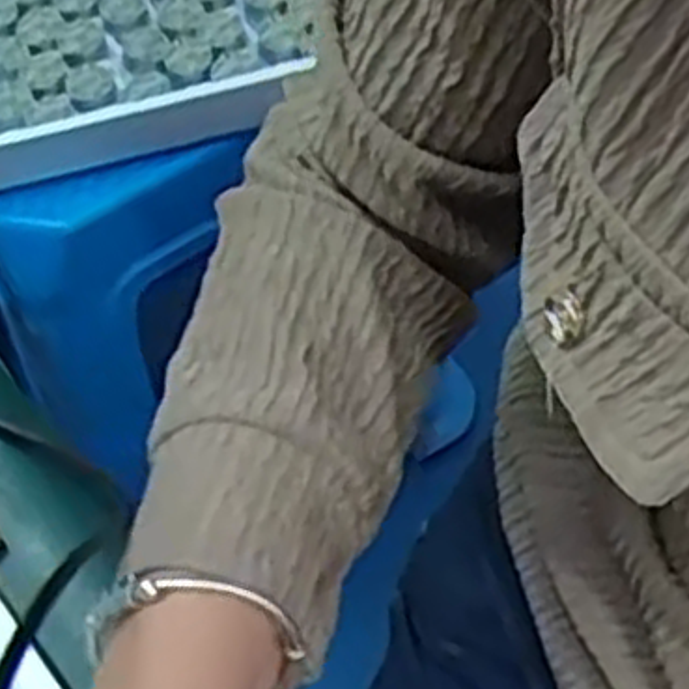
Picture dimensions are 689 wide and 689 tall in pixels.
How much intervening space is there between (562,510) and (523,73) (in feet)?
0.691

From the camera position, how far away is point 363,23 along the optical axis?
363 millimetres

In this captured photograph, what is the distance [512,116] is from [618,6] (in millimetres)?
93

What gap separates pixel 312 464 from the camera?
355 mm

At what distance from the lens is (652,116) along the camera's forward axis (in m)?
0.265

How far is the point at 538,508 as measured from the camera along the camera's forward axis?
1.667ft

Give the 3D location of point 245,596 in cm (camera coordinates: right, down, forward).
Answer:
(-2.5, 6.3, 32.4)

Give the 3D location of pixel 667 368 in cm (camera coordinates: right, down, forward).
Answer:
(6.8, 0.5, 27.9)

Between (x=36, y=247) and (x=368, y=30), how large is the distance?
0.561m

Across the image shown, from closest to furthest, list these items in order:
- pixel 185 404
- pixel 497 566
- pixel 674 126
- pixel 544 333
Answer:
pixel 674 126 → pixel 544 333 → pixel 185 404 → pixel 497 566

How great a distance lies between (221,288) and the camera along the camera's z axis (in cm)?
39.0

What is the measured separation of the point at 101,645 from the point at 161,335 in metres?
0.628

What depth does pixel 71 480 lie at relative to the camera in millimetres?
453

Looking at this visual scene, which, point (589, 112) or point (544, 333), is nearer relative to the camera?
point (589, 112)

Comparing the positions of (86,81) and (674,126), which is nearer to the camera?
(674,126)

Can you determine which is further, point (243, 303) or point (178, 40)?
point (178, 40)

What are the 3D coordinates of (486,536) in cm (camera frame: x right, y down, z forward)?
(6.0, 8.1, 55.4)

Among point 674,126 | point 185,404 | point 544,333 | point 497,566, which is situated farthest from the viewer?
point 497,566

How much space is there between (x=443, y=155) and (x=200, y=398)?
0.312ft

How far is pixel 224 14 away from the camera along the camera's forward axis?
0.900 m

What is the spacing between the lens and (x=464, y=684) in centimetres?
55.9

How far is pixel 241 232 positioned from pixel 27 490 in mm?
126

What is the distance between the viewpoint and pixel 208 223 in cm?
91.7
